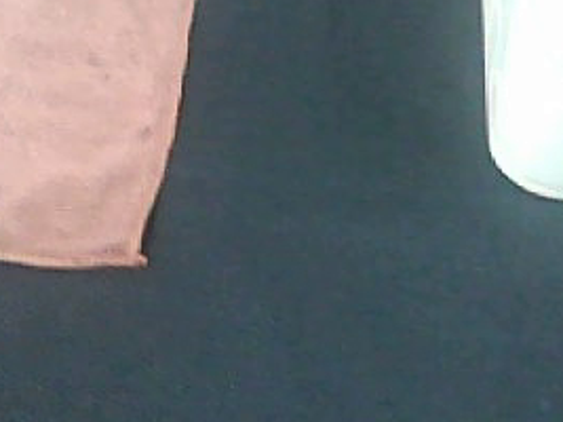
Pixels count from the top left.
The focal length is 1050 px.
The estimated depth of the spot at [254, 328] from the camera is 16 inches.
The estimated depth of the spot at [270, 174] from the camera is 18 inches.
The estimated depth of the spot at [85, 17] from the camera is 21 inches.
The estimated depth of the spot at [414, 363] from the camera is 16 inches.
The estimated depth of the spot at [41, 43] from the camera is 21 inches.
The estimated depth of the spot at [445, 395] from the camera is 16 inches.
